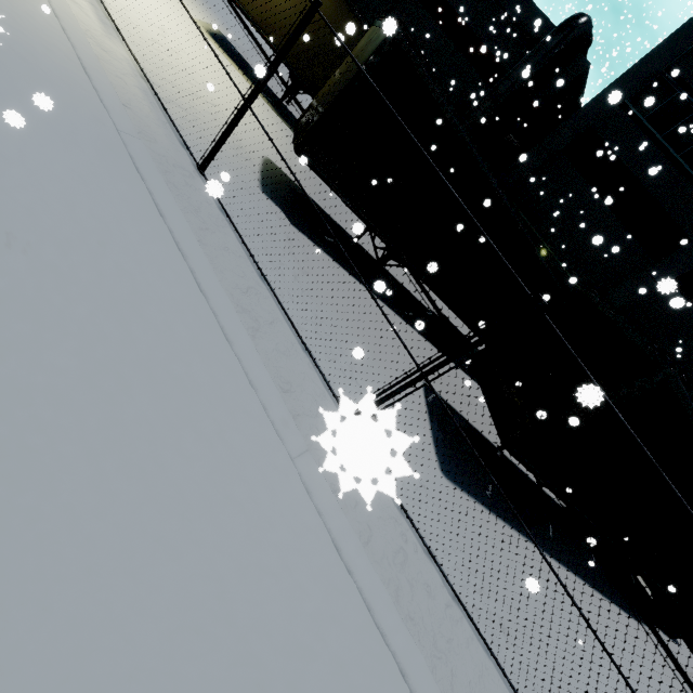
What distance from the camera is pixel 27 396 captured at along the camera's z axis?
2369mm

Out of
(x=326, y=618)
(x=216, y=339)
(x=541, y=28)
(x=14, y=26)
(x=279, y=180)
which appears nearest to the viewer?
(x=326, y=618)

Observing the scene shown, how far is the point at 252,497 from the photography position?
10.5 ft

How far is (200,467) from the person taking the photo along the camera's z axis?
3000 mm

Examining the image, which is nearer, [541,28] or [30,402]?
[30,402]

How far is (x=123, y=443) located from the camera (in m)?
2.66

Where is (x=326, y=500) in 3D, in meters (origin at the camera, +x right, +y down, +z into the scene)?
(-0.22, 1.70, 3.82)

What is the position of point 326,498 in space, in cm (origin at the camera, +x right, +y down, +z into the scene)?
(-22, 168, 383)

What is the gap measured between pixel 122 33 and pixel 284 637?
10.3 meters

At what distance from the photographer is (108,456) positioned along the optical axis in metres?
2.53

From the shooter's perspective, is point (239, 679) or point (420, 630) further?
point (420, 630)

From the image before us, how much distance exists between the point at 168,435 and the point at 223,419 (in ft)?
1.90

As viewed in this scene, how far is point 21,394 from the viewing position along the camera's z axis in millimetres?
2354

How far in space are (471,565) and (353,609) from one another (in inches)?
131

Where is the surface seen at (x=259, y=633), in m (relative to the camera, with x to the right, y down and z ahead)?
(-0.66, 2.18, 2.63)

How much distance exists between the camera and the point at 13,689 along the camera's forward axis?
169 cm

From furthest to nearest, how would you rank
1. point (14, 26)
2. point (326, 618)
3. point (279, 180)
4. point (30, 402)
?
point (279, 180)
point (14, 26)
point (326, 618)
point (30, 402)

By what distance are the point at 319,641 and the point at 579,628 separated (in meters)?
8.29

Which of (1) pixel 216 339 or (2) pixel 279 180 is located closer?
(1) pixel 216 339

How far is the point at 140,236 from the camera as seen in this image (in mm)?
3967

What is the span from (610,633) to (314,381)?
10.9m

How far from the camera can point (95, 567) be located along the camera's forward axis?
7.04ft

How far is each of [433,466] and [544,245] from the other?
15935 mm
